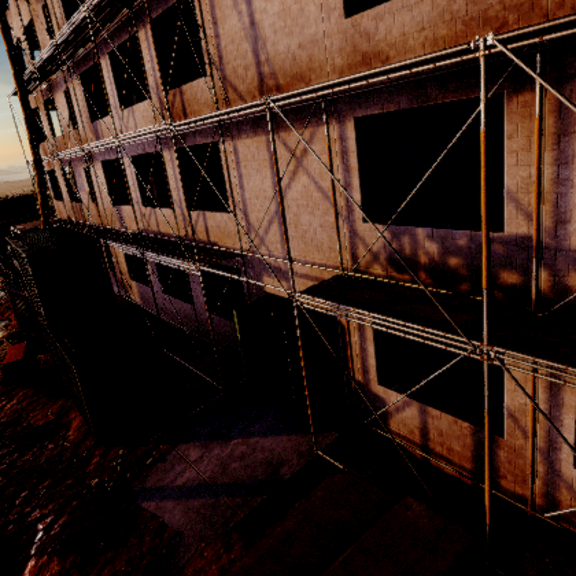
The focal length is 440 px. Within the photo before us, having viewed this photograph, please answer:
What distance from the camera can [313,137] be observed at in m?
9.85

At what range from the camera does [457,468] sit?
32.8 ft

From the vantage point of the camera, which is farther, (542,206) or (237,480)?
(237,480)

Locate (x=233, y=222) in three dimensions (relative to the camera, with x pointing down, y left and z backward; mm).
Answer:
(-2040, 1728, -13401)

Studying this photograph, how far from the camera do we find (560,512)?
8342 mm

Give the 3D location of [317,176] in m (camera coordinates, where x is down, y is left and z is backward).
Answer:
(-2.61, -0.64, -10.16)

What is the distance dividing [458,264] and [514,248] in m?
1.03

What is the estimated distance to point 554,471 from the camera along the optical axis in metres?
8.36

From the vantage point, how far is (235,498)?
32.6 ft

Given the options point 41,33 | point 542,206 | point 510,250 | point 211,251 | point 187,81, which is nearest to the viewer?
point 542,206

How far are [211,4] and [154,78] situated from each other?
423 cm

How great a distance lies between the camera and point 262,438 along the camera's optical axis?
37.8 ft

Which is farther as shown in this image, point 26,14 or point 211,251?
point 26,14

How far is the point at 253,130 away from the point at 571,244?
760 centimetres

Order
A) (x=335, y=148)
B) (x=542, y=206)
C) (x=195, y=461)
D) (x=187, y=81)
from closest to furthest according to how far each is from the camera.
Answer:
(x=542, y=206), (x=335, y=148), (x=195, y=461), (x=187, y=81)

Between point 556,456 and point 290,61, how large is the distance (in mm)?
9266

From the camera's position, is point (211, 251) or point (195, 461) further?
point (211, 251)

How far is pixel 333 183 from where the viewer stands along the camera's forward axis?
9.55 metres

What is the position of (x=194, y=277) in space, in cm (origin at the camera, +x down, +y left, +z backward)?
(-42, 370, -1672)

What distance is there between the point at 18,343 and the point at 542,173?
1956 cm

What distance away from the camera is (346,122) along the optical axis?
356 inches

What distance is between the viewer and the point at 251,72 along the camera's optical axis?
1061 cm

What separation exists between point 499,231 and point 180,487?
8776 mm
